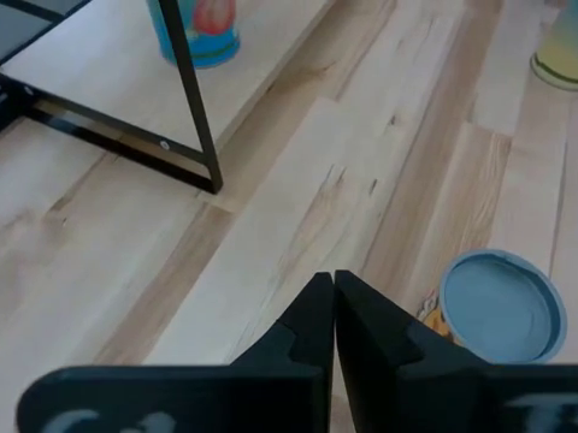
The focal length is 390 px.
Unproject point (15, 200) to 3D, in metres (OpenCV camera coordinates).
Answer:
(-0.210, -0.012, 0.301)

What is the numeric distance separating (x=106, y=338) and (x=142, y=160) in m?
0.14

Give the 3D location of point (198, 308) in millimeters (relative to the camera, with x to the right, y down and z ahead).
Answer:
(-59, 60, 255)

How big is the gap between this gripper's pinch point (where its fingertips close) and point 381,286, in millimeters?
165

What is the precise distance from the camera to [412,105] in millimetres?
359

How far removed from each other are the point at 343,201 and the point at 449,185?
0.288 ft

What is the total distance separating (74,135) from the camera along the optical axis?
33.7cm

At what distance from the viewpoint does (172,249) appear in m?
0.28

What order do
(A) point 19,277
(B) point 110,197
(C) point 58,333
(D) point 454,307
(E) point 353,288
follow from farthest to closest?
(B) point 110,197 > (A) point 19,277 > (C) point 58,333 > (D) point 454,307 > (E) point 353,288

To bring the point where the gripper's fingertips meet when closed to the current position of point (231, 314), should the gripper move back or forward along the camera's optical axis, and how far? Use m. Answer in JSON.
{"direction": "forward", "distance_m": 0.144}

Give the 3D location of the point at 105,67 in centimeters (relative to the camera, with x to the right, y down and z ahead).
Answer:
(-14.7, -11.9, 31.4)

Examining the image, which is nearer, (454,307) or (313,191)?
(454,307)

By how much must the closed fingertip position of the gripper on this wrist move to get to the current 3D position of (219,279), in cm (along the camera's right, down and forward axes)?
(-5.9, 2.3, 15.7)

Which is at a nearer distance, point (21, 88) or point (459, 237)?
point (459, 237)

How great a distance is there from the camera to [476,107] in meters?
0.36

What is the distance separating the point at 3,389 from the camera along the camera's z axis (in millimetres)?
229

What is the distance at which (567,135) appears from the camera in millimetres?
341

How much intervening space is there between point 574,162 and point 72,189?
41.3 cm

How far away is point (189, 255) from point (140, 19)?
8.83 inches

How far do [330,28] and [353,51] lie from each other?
0.04 meters

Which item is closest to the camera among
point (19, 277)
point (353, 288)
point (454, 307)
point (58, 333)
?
point (353, 288)

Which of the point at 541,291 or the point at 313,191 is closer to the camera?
the point at 541,291

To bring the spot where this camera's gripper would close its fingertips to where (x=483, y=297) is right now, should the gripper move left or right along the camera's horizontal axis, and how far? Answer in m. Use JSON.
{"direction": "right", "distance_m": 0.092}

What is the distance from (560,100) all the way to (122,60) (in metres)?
0.40

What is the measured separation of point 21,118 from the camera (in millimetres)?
347

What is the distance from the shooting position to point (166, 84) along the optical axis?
0.998 ft

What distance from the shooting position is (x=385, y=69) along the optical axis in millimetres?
387
